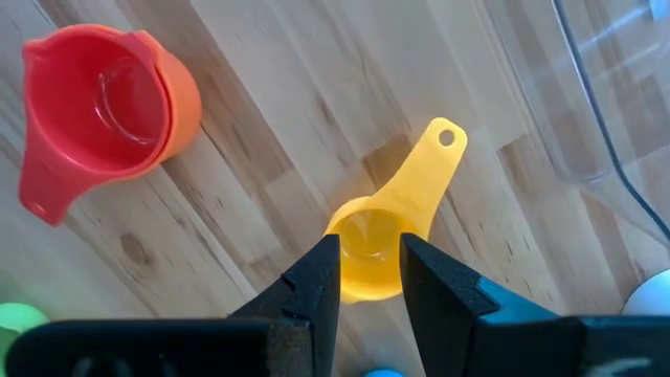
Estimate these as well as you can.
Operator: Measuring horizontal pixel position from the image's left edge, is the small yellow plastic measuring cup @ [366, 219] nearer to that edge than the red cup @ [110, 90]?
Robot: No.
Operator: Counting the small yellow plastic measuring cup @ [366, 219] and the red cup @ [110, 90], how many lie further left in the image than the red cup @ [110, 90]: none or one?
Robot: None.
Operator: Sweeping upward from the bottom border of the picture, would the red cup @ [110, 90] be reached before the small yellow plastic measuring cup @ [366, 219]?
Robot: No.
